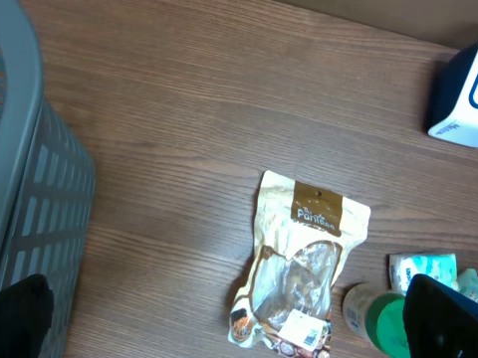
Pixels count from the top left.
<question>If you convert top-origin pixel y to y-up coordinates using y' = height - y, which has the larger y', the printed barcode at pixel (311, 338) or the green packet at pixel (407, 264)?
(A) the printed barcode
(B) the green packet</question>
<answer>(B) the green packet</answer>
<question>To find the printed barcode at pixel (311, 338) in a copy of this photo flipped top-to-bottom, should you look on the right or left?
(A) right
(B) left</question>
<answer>(A) right</answer>
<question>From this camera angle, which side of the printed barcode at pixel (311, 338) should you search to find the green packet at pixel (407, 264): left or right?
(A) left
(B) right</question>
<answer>(B) right</answer>
